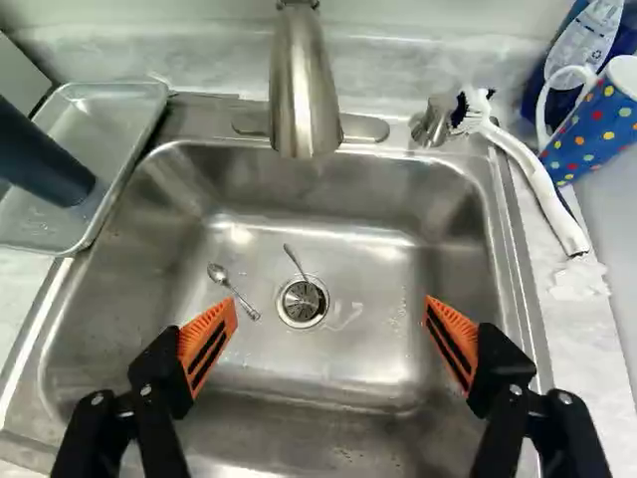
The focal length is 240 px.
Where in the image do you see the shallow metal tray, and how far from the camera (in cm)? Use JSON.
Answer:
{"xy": [139, 108], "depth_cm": 41.6}

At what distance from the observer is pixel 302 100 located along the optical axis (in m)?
0.147

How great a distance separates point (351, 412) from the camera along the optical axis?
1.343 feet

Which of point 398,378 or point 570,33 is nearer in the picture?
point 570,33

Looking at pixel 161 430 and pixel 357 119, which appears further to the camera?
pixel 357 119

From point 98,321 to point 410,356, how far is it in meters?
0.512

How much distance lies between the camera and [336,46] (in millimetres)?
355

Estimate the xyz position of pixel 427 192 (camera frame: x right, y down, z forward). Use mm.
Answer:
(177, -97, 415)

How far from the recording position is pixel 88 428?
0.285 feet

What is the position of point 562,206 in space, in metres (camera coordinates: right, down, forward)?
(0.312, -0.055, 0.305)

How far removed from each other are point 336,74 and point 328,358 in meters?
0.509

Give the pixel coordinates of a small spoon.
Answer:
(233, 292)

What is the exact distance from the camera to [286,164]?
411mm

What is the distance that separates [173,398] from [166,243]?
0.406 m

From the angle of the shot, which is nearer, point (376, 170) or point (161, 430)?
point (161, 430)

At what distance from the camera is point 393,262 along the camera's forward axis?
525 millimetres

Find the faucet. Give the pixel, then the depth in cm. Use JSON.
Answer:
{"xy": [305, 95], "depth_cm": 14.7}

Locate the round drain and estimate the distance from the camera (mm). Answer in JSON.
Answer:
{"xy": [303, 303], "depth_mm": 502}

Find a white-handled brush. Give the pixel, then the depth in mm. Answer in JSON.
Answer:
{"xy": [543, 187], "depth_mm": 320}

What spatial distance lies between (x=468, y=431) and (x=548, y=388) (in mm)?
109

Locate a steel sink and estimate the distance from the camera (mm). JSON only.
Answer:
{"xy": [348, 384], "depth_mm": 440}

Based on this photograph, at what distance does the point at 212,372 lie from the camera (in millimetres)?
449

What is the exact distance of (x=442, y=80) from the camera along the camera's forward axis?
378 mm
